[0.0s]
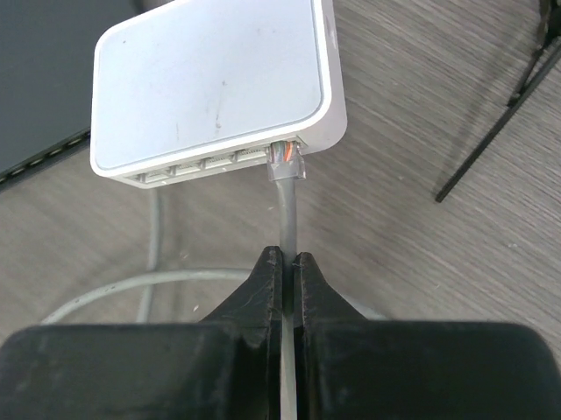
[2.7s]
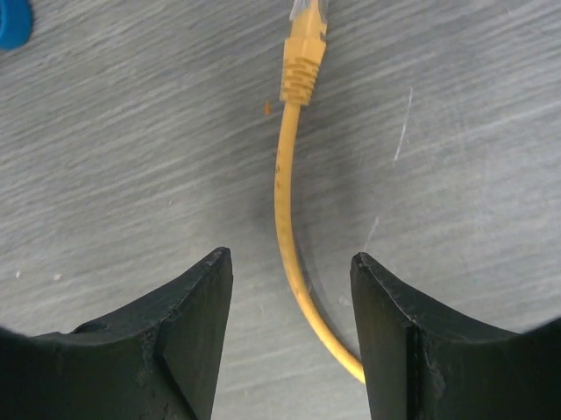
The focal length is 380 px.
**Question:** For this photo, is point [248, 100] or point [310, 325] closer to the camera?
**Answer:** point [248, 100]

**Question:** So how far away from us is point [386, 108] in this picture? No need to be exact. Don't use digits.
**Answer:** fourteen centimetres

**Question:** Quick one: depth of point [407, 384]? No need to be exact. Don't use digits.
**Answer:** seven centimetres

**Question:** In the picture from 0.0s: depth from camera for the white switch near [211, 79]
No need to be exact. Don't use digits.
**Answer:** thirteen centimetres

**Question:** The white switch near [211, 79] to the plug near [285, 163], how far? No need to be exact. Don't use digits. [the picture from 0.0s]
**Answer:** four centimetres

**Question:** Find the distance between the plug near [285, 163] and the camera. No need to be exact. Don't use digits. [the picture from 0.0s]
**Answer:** thirteen centimetres

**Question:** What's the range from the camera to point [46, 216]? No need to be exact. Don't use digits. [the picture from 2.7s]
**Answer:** eighteen centimetres

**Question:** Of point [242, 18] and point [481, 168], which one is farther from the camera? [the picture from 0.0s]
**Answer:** point [481, 168]

